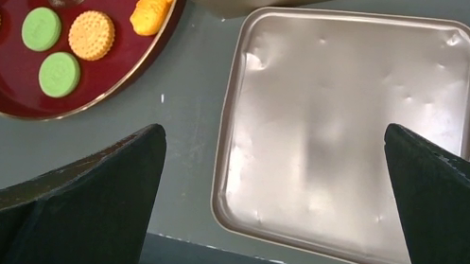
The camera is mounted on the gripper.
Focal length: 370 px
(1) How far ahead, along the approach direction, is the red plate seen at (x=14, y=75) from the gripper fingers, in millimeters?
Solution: about 170 millimeters
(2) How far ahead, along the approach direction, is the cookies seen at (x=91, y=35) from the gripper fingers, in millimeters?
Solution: about 179 millimeters
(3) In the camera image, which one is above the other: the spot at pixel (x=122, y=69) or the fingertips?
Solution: the spot at pixel (x=122, y=69)
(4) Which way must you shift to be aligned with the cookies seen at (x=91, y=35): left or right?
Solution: left
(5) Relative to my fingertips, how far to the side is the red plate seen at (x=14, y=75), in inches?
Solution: left: 10.8 inches
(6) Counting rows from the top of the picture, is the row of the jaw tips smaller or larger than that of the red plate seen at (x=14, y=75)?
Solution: larger
